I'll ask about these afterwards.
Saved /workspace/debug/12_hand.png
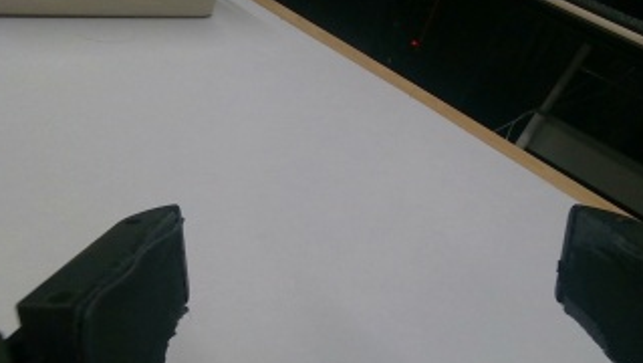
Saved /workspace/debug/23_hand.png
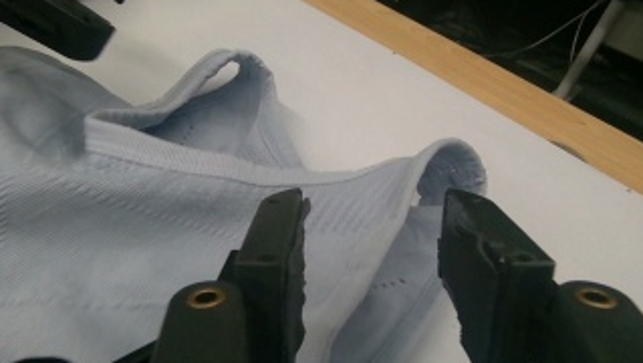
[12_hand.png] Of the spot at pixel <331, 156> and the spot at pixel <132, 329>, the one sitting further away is the spot at pixel <331, 156>.
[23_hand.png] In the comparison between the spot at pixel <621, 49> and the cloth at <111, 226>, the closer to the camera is the cloth at <111, 226>.
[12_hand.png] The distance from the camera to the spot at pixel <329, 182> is 30cm.
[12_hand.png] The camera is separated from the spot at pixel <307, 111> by 37cm.
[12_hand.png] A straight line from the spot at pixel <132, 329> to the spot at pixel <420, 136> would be 36cm long.
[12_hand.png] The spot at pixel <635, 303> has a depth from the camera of 7cm.
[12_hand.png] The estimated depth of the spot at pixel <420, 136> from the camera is 40cm.
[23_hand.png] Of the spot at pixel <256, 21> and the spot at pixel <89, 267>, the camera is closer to the spot at pixel <89, 267>.
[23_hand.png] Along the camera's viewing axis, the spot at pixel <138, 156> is 19cm out.
